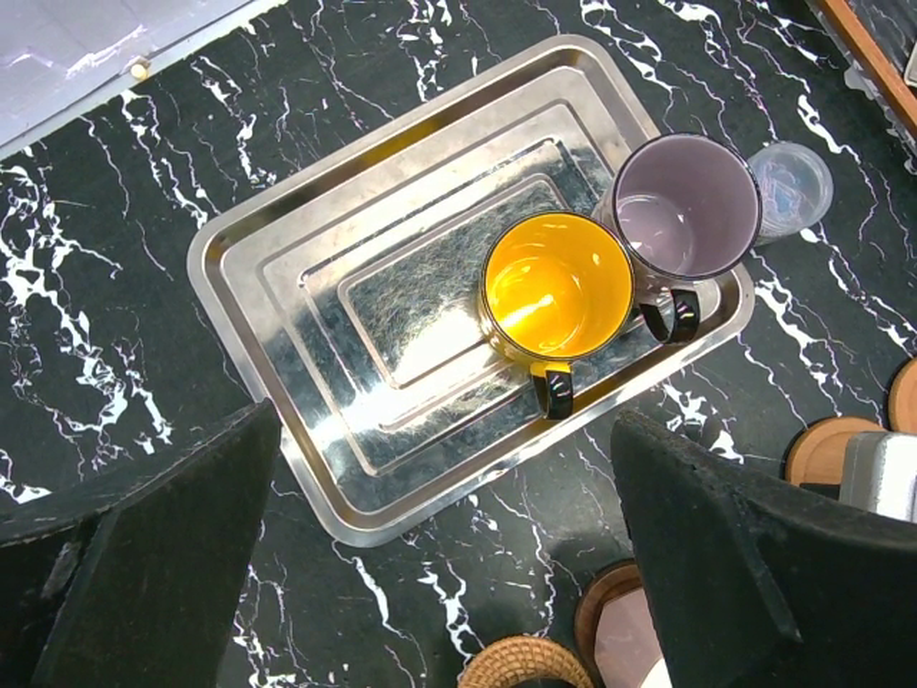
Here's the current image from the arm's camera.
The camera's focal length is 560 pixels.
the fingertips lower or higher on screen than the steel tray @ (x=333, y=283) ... Lower
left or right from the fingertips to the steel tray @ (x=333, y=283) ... Left
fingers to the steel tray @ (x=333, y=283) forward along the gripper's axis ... 216 millimeters
